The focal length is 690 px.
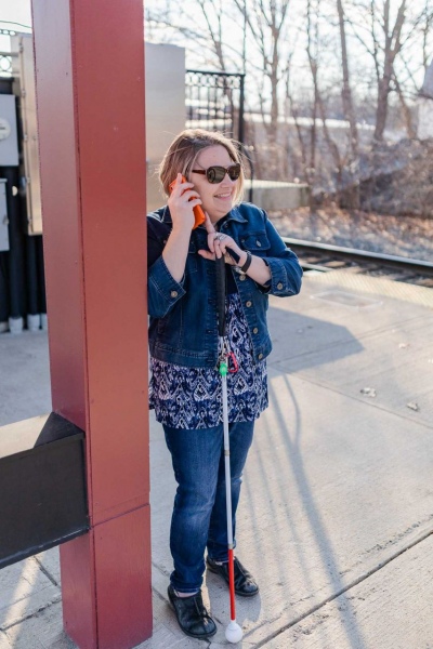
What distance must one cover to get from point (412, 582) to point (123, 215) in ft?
6.30

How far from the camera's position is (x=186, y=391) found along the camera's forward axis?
7.78 feet

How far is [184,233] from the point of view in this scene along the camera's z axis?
7.07 ft

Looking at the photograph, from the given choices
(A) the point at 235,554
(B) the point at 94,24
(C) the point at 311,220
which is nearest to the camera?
(B) the point at 94,24

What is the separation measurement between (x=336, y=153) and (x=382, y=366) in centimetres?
1525

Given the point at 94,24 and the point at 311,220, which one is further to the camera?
the point at 311,220

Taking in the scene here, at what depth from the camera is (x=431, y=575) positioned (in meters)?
2.88

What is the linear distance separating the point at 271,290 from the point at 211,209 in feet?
1.18

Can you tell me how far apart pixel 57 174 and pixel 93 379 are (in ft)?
2.04

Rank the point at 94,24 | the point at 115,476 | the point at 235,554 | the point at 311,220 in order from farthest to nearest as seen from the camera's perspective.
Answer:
1. the point at 311,220
2. the point at 235,554
3. the point at 115,476
4. the point at 94,24

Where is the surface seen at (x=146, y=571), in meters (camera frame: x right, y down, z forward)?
(-0.24, 0.86, 2.40)

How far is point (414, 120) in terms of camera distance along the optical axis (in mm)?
18344

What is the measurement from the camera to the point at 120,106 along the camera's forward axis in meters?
2.00

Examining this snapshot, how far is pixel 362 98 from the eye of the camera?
782 inches

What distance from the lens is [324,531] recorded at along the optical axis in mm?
3188

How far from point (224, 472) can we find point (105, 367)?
732 millimetres

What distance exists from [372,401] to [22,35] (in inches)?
149

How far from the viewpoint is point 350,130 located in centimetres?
1964

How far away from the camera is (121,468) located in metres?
2.25

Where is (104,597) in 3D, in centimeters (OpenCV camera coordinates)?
(-37, 91, 229)

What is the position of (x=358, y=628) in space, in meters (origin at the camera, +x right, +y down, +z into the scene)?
(0.53, 1.13, 2.57)

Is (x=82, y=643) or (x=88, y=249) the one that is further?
(x=82, y=643)
